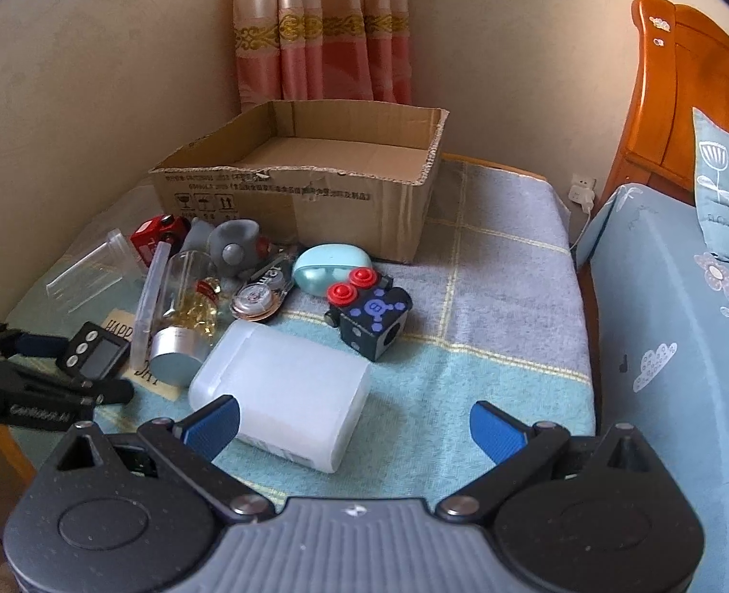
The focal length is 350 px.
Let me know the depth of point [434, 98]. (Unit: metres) Close to 0.990 m.
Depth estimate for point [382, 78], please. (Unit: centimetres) The camera is 72.6 cm from point [382, 78].
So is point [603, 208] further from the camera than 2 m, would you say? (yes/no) no
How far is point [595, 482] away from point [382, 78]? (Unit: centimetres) It comes to 86.8 cm.
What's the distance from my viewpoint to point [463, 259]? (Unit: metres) I'd say 0.303 m.
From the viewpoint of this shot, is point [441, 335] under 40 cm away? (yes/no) yes
